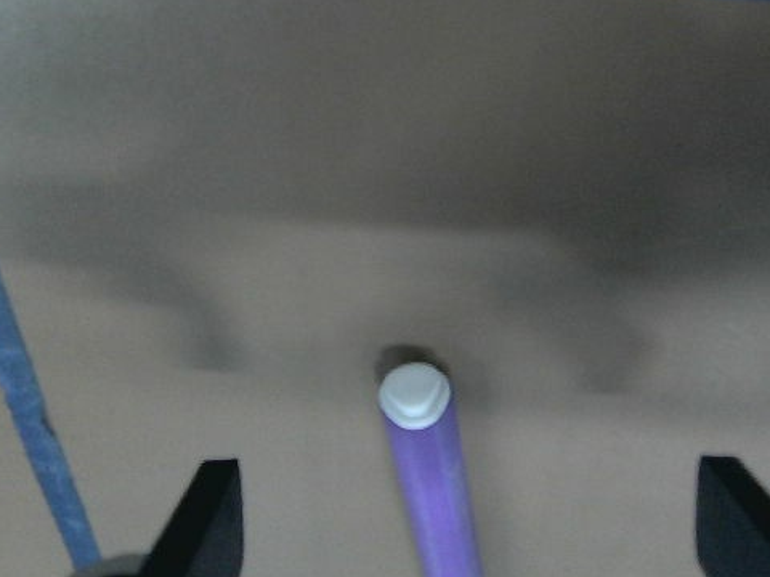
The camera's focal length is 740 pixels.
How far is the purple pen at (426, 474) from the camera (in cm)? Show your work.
Actual size: about 1.5 cm
Opposite edges: (399, 479), (464, 469)
Size in pixels = sqrt((464 - 399)^2 + (479 - 469)^2) = 66 px
Depth = focal length * actual size / size in pixels = 740 * 1.5 / 66 = 16.8 cm
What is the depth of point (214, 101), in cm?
12.8
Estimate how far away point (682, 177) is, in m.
0.130
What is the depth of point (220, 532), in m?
0.130
